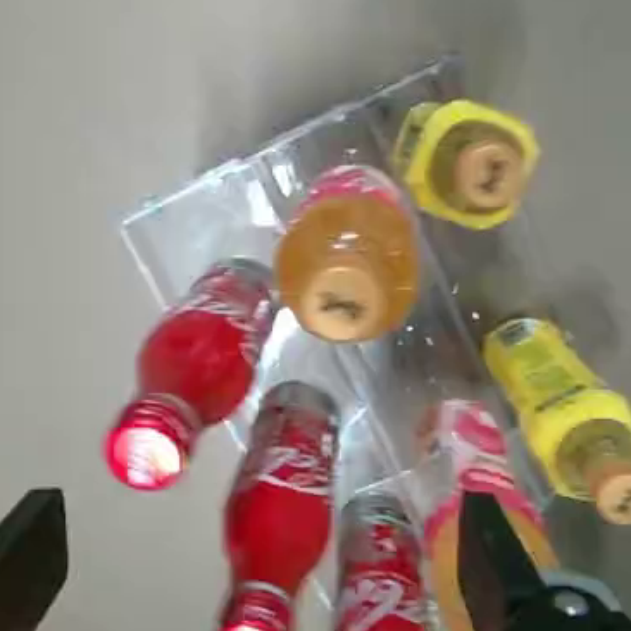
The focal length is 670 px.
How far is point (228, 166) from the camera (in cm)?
36.7
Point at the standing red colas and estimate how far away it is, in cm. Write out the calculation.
Position in the image: (280, 502)
Opposite edges: (225, 528), (328, 536)
Size in pixels = sqrt((328 - 225)^2 + (536 - 528)^2) = 103 px
Actual size ≈ 4.6 cm
Distance from the camera = focal length * actual size / size in pixels = 670 * 4.6 / 103 = 29.9 cm
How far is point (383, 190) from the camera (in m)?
0.328
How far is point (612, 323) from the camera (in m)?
0.538
